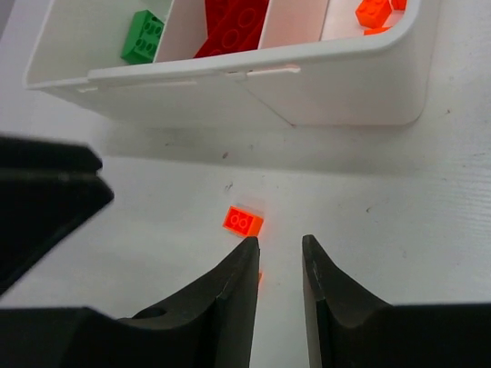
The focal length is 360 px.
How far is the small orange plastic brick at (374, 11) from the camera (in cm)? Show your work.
Real span ≈ 1.9 cm
Edges: (361, 2), (386, 19)
Apparent span = √((386 - 361)² + (19 - 2)²) = 30 px
Depth = focal length · real span / apparent span = 360 · 1.9 / 30 = 22.8 cm
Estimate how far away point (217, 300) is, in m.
0.084
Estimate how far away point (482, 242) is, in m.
0.182
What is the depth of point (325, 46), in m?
0.141
